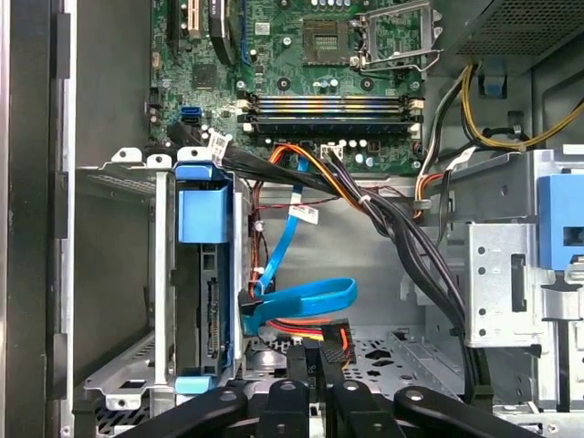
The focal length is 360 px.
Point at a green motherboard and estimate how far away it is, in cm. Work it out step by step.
Pixel: (297, 45)
Endpoints: (151, 87), (422, 87)
Span in pixels = 422 − 151 = 271 px
Real span ≈ 24.1 cm
Distance from the camera = focal length × real span / span in pixels = 360 × 24.1 / 271 = 32.0 cm
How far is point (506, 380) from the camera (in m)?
0.199
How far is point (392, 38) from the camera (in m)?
0.325
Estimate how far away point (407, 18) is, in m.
0.325
